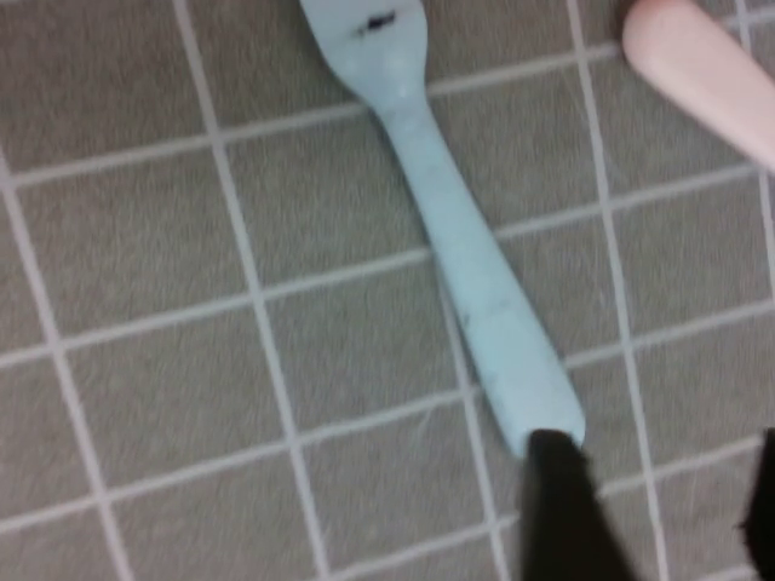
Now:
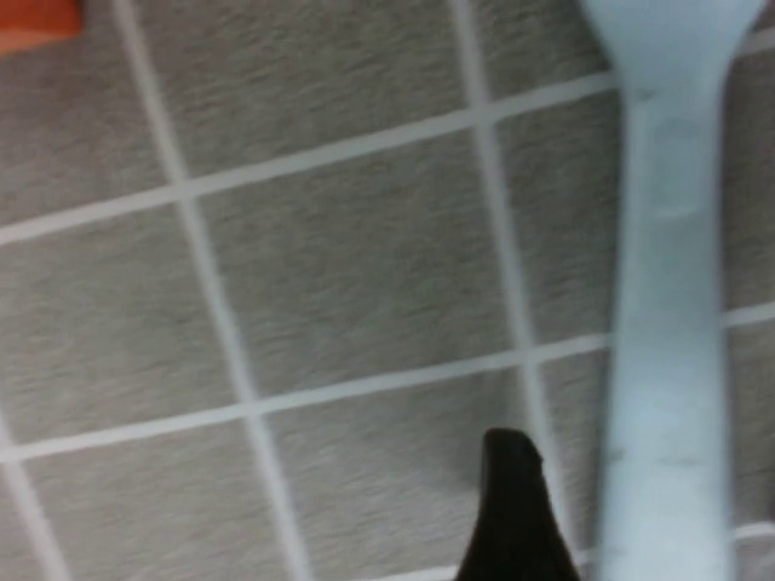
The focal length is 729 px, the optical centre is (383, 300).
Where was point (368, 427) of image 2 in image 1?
[147, 357]
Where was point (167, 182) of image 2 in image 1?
out of view
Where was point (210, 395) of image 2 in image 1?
[20, 339]
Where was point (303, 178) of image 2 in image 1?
[98, 177]
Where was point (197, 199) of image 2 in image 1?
[17, 190]
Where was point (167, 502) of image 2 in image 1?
out of view
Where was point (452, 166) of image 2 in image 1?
[202, 172]
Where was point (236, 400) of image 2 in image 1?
[42, 342]
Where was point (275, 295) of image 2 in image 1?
[75, 260]
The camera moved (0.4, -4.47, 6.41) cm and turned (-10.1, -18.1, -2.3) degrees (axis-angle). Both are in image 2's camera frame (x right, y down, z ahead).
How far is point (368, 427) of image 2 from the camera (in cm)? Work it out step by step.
In image 1: (147, 357)
Lens distortion: small
Without the rotation = (147, 357) rotated by (10.1, 18.1, 2.3) degrees = (386, 223)
Disparity in y = 223 - 427 = -204 px
Pixels from centre = 223 - 300 = -77 px
Depth = (focal length * move down - pixels from centre * move ahead) / disparity = (729 * (-4.47) - (-77) * 6.41) / (-204) = (-3258.63 - (-493.57)) / (-204) = -2765.06 / (-204) = 13.6 cm
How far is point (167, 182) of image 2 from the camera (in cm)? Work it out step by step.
In image 1: out of view, so can't triangulate
Depth: about 12.7 cm
